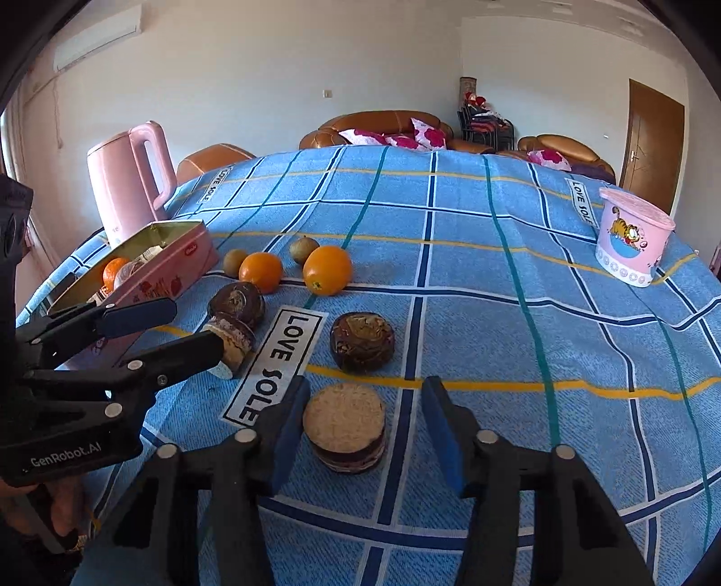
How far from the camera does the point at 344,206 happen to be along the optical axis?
0.321 m

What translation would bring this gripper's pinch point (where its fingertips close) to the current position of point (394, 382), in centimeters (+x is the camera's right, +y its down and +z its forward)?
(1.5, 0.2, 1.5)

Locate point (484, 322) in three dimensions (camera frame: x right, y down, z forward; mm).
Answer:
(78, 7, 167)

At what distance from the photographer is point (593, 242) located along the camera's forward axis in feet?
0.840

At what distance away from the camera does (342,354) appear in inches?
5.64

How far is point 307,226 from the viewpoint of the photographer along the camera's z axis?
11.65 inches

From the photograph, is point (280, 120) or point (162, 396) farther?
point (280, 120)

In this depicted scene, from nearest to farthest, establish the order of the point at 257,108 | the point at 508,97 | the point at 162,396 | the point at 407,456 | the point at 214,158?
1. the point at 407,456
2. the point at 162,396
3. the point at 214,158
4. the point at 257,108
5. the point at 508,97

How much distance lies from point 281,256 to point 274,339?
104 millimetres

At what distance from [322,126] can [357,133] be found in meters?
0.480

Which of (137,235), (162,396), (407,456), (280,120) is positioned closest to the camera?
(407,456)

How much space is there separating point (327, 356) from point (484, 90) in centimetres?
460.6

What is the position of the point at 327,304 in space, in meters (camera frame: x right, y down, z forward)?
(-0.026, -0.004, 0.198)

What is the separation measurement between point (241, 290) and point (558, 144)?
384.4 cm

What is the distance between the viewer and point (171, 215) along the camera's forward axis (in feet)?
1.408

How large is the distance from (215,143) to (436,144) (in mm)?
2182

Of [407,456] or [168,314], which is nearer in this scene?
[407,456]

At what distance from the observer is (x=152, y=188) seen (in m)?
0.362

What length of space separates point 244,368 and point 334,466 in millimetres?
87

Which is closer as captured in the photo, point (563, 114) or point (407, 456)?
point (407, 456)

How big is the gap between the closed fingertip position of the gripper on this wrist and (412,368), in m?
0.033

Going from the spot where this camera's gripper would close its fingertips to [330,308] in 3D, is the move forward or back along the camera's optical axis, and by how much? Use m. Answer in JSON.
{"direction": "forward", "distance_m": 0.064}

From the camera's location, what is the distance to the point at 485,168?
32.9 cm

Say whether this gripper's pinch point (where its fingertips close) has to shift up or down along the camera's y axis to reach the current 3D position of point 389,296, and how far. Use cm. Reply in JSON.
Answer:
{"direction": "up", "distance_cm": 4.6}

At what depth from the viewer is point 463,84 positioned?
9.696 ft

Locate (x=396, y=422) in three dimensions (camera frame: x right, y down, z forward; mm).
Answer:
(16, 54, 127)

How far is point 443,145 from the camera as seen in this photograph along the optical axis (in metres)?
2.556
